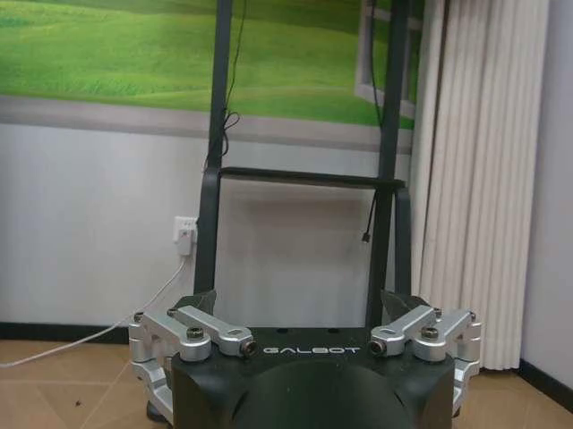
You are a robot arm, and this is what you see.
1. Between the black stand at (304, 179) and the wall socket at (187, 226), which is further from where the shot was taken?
the wall socket
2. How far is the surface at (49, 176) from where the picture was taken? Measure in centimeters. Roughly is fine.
108 cm
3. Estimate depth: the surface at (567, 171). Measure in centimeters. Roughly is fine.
98 cm
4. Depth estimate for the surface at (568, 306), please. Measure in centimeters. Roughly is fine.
96 cm
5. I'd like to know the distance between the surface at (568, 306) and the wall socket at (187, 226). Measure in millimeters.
1129 mm
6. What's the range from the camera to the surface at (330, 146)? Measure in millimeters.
1141 mm
